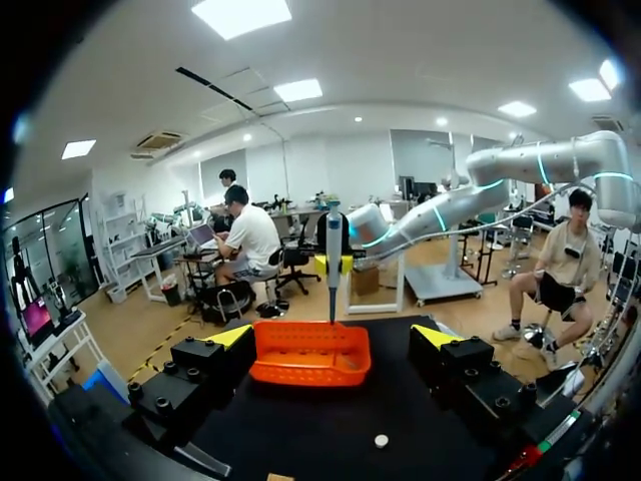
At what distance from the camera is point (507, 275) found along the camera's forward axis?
2.145 meters

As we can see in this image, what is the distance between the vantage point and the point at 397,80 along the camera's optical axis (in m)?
2.104

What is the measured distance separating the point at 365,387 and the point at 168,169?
6.277 meters

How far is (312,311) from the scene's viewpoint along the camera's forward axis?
211.8cm

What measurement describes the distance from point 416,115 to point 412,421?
4.561m

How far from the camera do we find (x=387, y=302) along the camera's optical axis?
6.995 ft

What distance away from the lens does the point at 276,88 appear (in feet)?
6.930

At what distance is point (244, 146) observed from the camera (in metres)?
4.731

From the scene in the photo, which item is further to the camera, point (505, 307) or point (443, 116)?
point (443, 116)

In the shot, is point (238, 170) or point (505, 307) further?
point (238, 170)

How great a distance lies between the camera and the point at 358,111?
127.96 inches

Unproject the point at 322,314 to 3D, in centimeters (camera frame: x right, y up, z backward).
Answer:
(-7.6, -63.7, -204.8)

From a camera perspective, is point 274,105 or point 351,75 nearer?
point 351,75

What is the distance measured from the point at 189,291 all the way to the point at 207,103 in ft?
8.611

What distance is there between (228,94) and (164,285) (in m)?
2.688

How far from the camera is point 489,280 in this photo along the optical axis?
6.957 ft

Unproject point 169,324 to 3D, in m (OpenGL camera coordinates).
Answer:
(-1.859, -0.863, -1.846)

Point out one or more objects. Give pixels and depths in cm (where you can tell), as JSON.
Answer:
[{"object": "basket", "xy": [310, 354], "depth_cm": 51.6}, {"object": "stopper", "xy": [381, 441]}, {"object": "pipette", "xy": [334, 251], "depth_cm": 34.5}]
